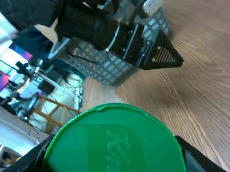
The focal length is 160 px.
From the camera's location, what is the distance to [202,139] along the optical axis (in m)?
0.33

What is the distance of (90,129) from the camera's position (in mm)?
75

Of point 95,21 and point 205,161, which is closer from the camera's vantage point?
point 205,161

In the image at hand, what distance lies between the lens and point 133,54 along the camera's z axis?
265 millimetres

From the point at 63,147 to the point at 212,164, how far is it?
0.208 ft

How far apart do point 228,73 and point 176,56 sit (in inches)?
7.71

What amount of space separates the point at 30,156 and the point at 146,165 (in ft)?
0.16

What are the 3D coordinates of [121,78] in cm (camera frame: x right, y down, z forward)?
(2.7, -3.0, 64.4)

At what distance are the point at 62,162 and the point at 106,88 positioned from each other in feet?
2.15

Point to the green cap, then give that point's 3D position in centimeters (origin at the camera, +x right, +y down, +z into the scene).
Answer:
(111, 140), at (-0.2, 2.5, 7.4)

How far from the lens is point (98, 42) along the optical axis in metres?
0.27

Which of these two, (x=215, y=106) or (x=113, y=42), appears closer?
(x=113, y=42)

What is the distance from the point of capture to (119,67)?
1.983 ft

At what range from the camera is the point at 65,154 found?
7.3cm

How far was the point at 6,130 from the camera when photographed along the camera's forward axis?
37.0cm

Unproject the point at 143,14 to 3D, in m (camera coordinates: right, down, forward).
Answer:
(0.052, -0.129, 0.284)

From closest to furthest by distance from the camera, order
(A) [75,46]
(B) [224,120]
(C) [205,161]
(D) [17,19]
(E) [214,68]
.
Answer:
(C) [205,161] < (D) [17,19] < (B) [224,120] < (E) [214,68] < (A) [75,46]

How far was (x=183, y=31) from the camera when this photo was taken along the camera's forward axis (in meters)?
0.59
